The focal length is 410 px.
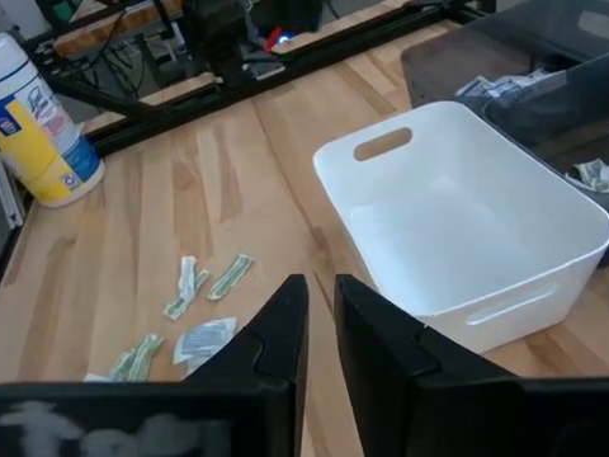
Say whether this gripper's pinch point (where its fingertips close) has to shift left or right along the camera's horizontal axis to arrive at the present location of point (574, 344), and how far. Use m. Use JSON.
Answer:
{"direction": "right", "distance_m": 0.169}

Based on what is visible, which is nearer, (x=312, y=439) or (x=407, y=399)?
(x=407, y=399)

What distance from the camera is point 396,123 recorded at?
369mm

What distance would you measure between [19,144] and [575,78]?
61.2 centimetres

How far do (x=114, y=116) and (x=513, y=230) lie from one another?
67.7cm

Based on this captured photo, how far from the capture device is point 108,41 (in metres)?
1.431

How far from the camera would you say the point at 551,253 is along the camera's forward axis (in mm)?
296

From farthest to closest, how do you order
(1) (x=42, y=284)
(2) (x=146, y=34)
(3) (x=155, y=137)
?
(2) (x=146, y=34) > (3) (x=155, y=137) > (1) (x=42, y=284)

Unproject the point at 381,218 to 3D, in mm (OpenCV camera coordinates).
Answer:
(73, -9, 395)

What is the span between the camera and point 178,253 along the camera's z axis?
17.41 inches

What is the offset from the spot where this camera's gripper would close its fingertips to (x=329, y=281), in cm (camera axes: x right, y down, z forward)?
(1.5, 2.8, 25.4)

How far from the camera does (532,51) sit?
19.48 inches

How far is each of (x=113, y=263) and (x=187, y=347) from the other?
0.613 ft

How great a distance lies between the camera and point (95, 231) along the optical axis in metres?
0.515

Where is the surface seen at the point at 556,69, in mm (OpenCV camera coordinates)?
(295, -186, 487)

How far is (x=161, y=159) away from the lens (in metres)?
0.604

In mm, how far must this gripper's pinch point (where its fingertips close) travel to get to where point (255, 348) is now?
45

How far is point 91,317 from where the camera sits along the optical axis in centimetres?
40.7

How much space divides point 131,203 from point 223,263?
207 millimetres

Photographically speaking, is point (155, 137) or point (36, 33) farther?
point (36, 33)

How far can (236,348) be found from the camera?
6.7cm

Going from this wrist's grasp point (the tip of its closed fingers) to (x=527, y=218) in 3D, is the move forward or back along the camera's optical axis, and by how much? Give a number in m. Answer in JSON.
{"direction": "forward", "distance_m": 0.203}

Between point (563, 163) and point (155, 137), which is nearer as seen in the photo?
point (563, 163)

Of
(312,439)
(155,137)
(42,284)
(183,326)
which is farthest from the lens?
(155,137)

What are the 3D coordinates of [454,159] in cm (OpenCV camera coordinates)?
(14.0, -6.5, 38.9)

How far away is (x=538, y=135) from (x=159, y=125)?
538mm

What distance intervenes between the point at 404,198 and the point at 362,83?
26.7 centimetres
